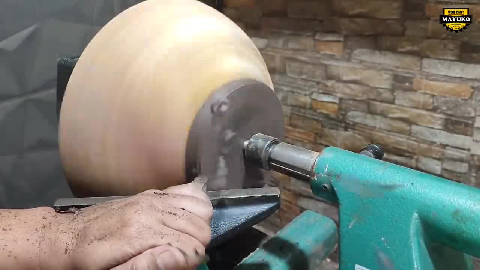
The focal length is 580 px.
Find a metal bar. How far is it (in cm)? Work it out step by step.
Location: (212, 197)
Endpoints: (53, 204), (278, 191)
Apparent size = √((278 - 53)² + (204 - 191)²) = 225 px
Actual size ≈ 28.0 cm
Distance = focal length · actual size / apparent size = 580 · 28.0 / 225 = 72.2 cm
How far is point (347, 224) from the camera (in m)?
0.675
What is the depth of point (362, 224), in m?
0.663
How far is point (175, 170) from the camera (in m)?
0.747
